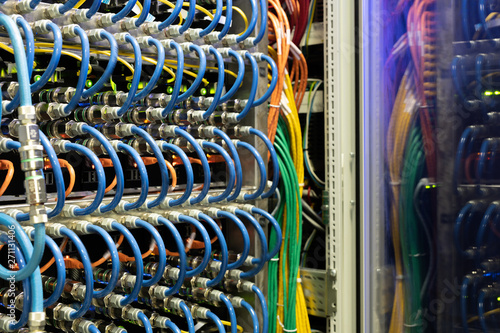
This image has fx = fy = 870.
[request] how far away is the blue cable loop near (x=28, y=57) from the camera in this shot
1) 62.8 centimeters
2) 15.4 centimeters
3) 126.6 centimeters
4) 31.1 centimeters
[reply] 3
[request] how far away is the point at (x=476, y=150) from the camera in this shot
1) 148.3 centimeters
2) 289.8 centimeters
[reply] 1
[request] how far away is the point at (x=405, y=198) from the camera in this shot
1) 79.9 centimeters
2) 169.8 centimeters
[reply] 2
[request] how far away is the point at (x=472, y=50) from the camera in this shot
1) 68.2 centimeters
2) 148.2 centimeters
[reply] 2
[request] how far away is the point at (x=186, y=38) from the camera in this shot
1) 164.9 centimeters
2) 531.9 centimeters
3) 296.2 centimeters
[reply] 1
